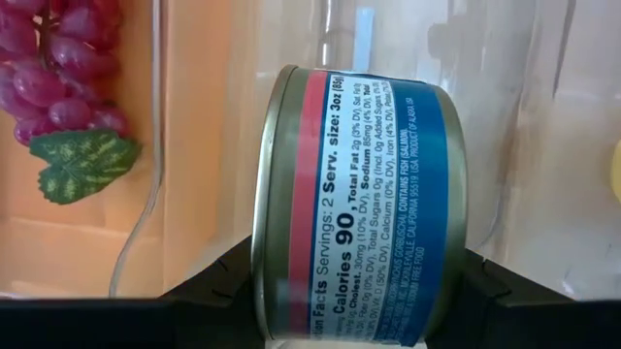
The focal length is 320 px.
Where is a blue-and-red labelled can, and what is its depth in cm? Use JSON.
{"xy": [359, 234], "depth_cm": 6.3}
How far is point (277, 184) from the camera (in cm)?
6.5
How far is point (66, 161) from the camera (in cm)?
16.1
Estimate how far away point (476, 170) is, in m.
0.179
